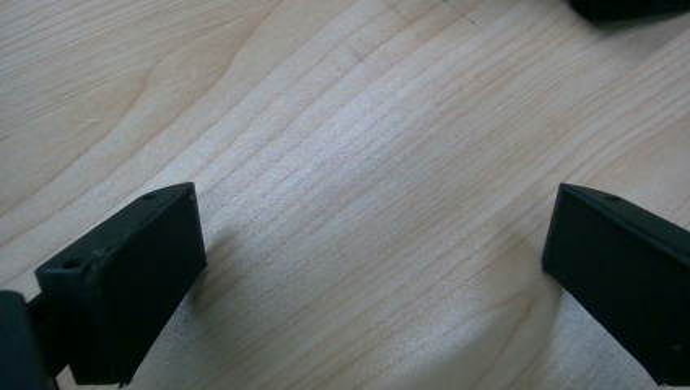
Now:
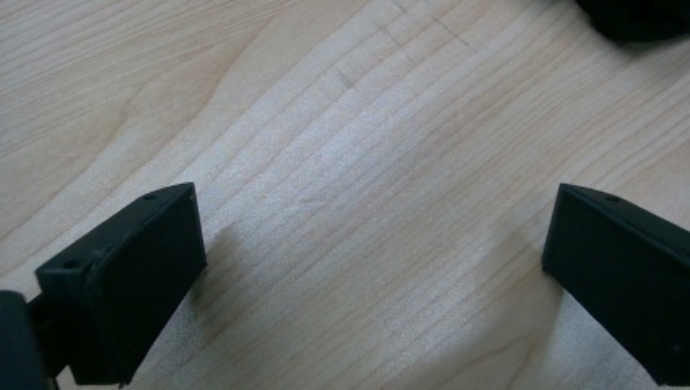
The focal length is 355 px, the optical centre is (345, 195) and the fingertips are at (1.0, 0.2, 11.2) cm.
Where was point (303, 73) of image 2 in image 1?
[315, 48]
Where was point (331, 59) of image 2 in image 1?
[342, 35]
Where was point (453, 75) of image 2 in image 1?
[460, 51]
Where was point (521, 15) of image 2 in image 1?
out of view
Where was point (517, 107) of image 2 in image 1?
[521, 82]
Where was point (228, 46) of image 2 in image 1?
[244, 21]
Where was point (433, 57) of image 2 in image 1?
[441, 34]
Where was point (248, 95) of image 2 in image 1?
[263, 66]
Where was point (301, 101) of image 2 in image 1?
[314, 73]
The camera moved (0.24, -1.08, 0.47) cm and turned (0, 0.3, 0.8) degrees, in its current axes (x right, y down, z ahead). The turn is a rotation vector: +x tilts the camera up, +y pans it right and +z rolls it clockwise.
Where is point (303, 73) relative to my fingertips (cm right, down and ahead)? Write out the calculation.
In image 1: (315, 48)
Lens distortion: small
With the camera's turn undone = (315, 48) rotated by (0, -0.3, -0.8) degrees = (311, 48)
Disparity in y = 48 - 73 = -25 px
Pixels from centre = 48 - 195 = -147 px
Depth = (focal length * move down - pixels from centre * move ahead) / disparity = (355 * (-1.08) - (-147) * 0.47) / (-25) = (-383.4 - (-69.09)) / (-25) = -314.31 / (-25) = 12.6 cm
Right of the camera = (x - centre x) * depth / focal length = (303 - 345) * 12.6 / 355 = -1.5 cm
Down from the camera = (y - centre y) * depth / focal length = (73 - 195) * 12.6 / 355 = -4.3 cm
Offset = (right, down, depth) - fingertips = (-1.5, -4.3, 12.6) - (1.0, 0.2, 11.2) = (-2.5, -4.5, 1.4) cm
Between the fingers? no
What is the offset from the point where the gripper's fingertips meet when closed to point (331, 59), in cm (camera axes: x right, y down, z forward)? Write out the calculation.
In image 1: (342, 35)
Lens distortion: small
With the camera's turn undone = (342, 35) rotated by (0, -0.3, -0.8) degrees = (338, 35)
Disparity in y = 35 - 59 = -24 px
Pixels from centre = 35 - 195 = -160 px
Depth = (focal length * move down - pixels from centre * move ahead) / disparity = (355 * (-1.08) - (-160) * 0.47) / (-24) = (-383.4 - (-75.2)) / (-24) = -308.2 / (-24) = 12.8 cm
Right of the camera = (x - centre x) * depth / focal length = (331 - 345) * 12.8 / 355 = -0.5 cm
Down from the camera = (y - centre y) * depth / focal length = (59 - 195) * 12.8 / 355 = -4.9 cm
Offset = (right, down, depth) - fingertips = (-0.5, -4.9, 12.8) - (1.0, 0.2, 11.2) = (-1.5, -5.1, 1.6) cm
Between the fingers? no
